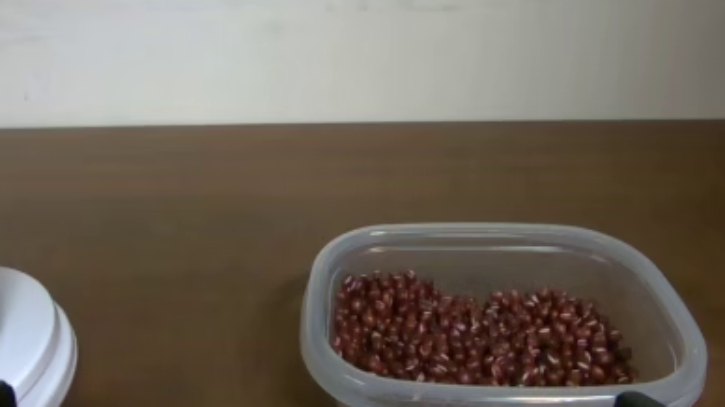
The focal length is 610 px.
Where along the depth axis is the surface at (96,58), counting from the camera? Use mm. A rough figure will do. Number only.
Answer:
587
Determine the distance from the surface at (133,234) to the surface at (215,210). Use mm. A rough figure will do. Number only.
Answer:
66
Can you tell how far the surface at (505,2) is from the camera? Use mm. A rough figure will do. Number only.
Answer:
569
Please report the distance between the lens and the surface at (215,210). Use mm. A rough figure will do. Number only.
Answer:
476
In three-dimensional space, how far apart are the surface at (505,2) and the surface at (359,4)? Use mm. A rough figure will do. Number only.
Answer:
135
